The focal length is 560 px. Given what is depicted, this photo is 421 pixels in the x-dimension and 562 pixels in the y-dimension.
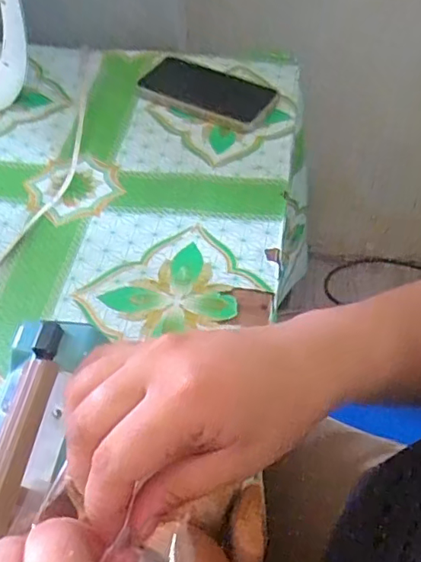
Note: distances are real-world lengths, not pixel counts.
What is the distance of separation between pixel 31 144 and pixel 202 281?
0.971 feet

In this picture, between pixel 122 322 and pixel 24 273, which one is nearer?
pixel 122 322

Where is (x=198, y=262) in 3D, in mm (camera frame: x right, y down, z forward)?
(-11, -15, 542)

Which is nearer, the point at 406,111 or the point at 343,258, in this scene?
the point at 406,111

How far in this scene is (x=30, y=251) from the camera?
579 mm

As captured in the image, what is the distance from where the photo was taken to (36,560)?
0.539 ft

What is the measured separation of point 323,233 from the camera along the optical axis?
1362 mm

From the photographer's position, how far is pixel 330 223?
4.424ft

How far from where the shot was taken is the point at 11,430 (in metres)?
0.36

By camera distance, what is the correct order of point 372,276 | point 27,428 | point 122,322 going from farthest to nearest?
point 372,276 → point 122,322 → point 27,428

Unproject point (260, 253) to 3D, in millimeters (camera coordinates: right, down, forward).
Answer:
(49, -24, 547)

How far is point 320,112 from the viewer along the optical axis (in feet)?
3.77

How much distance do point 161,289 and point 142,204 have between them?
119 millimetres

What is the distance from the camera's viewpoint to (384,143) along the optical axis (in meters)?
1.19

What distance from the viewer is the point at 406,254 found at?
1450mm

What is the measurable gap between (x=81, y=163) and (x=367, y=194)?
2.716 feet

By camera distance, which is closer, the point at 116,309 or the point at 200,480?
the point at 200,480

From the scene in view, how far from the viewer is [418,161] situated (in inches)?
48.55

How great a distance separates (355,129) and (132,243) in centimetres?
74.8

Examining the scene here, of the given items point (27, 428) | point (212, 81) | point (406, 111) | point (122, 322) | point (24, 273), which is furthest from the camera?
point (406, 111)

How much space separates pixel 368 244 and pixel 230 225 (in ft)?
3.00

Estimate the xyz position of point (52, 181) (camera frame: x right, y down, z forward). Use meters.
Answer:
(-0.171, -0.104, 0.634)

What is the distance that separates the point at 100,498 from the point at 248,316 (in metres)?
0.32
